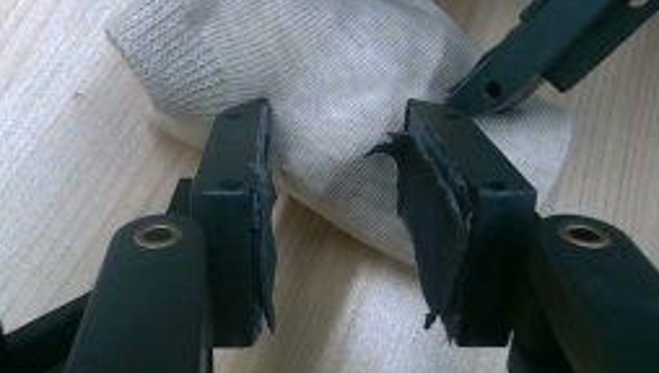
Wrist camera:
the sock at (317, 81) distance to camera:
4.0 inches.
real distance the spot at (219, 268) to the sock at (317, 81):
1.7 inches.
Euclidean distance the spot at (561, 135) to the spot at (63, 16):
4.5 inches.
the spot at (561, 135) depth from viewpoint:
4.6 inches.
